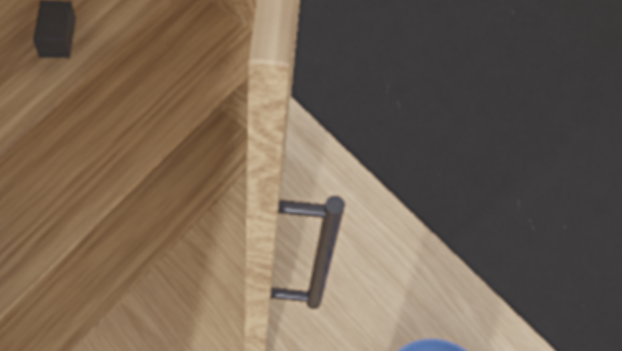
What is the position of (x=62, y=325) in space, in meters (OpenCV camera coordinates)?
(-0.216, 0.130, 0.770)

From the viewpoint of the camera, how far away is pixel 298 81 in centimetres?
175.9

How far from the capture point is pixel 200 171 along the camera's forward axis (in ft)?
2.77

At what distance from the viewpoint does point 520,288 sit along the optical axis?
160.2cm

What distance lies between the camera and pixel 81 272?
792 mm

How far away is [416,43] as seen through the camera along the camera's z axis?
5.961ft

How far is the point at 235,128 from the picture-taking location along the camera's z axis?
0.87m

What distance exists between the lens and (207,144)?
85.8 cm

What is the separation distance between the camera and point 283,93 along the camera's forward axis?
1.075 feet

